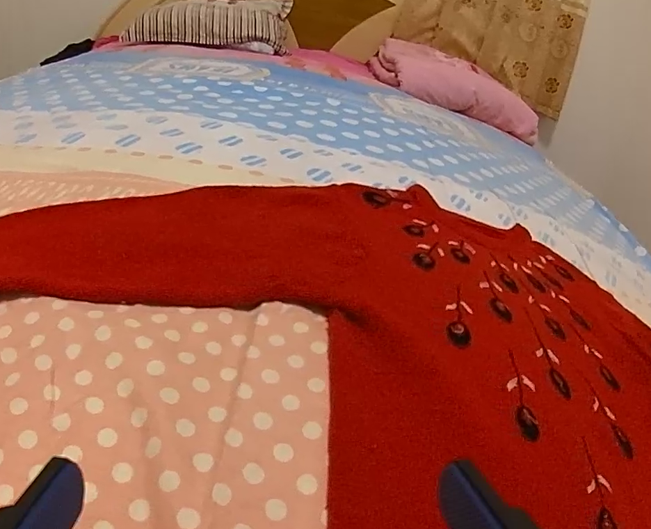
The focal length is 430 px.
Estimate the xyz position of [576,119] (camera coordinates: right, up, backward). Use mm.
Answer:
(1249, 757, -1758)

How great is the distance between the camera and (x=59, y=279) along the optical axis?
0.222 m

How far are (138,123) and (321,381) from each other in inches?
16.85

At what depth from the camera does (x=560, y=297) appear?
394mm

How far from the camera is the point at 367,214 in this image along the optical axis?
0.401 m

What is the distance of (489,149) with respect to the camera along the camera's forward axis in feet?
3.065

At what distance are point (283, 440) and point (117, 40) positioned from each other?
1832mm

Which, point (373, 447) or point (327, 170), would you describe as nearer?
point (373, 447)

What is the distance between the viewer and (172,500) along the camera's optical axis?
14.3 cm

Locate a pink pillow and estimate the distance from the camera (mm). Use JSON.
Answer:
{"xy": [457, 81], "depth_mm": 1265}

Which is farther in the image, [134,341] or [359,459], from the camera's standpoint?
[134,341]

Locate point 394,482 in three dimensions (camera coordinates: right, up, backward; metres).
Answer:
(0.034, -0.096, -0.174)

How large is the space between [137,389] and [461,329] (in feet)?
0.686

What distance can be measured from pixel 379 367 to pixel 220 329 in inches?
3.68

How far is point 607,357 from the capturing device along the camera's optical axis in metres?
0.323

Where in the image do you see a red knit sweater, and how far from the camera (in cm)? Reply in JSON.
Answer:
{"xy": [464, 422], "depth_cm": 21.2}

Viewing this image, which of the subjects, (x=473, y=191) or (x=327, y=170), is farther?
(x=473, y=191)

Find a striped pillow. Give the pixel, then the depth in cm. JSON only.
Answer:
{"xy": [211, 21], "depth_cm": 133.9}

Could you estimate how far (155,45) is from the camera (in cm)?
126.4

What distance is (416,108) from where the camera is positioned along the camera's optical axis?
1.094 meters
